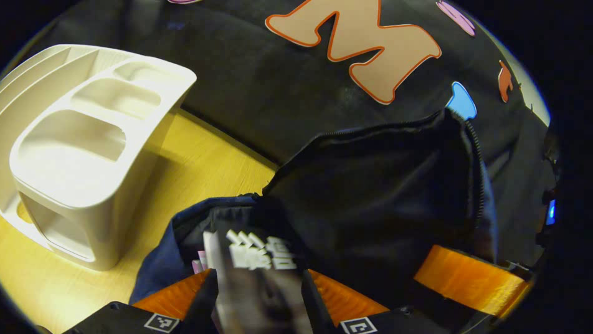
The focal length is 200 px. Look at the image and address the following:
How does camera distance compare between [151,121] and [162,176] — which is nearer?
[151,121]

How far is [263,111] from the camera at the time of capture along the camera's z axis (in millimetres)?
442

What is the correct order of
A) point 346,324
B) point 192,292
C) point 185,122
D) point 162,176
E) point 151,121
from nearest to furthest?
point 346,324 → point 192,292 → point 151,121 → point 162,176 → point 185,122

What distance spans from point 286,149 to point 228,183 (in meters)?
0.198

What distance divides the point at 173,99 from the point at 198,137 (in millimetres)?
284

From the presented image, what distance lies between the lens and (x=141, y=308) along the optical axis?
0.153 ft

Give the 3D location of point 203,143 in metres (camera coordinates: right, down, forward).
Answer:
(-0.209, -0.065, 0.419)

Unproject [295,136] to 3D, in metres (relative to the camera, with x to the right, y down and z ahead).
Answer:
(-0.001, -0.087, 0.489)

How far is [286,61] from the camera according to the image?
356mm

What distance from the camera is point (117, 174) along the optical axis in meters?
0.085

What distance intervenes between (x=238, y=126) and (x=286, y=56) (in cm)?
22.5

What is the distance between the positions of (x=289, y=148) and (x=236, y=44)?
318 millimetres

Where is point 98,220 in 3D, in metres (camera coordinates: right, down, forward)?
(-0.127, 0.036, 0.076)

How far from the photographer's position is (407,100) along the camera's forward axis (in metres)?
0.408

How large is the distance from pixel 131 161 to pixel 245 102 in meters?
0.367

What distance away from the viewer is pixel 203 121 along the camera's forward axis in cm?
46.2

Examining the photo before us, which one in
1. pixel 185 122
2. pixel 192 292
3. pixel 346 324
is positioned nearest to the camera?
pixel 346 324

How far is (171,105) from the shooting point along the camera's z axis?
0.153 meters

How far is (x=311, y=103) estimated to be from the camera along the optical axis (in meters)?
0.427

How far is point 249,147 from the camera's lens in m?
0.515

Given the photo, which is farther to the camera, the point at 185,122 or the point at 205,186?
the point at 185,122

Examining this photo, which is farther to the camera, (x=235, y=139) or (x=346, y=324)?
(x=235, y=139)

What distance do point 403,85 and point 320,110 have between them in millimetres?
223
